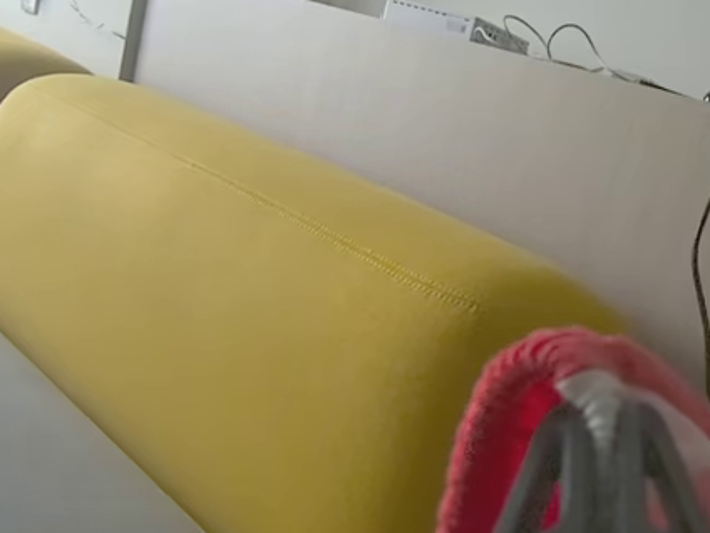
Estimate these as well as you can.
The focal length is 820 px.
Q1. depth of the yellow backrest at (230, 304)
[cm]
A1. ~98.8cm

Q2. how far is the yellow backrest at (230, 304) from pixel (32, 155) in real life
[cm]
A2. ~64.0cm

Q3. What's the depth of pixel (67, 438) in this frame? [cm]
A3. ~95.8cm

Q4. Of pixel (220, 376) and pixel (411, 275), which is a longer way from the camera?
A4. pixel (220, 376)

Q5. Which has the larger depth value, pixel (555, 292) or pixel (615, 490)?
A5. pixel (555, 292)

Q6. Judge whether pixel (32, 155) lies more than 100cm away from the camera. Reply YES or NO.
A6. YES

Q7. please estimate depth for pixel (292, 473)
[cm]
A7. ~85.4cm

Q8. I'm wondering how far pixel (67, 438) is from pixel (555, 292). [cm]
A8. ~53.6cm

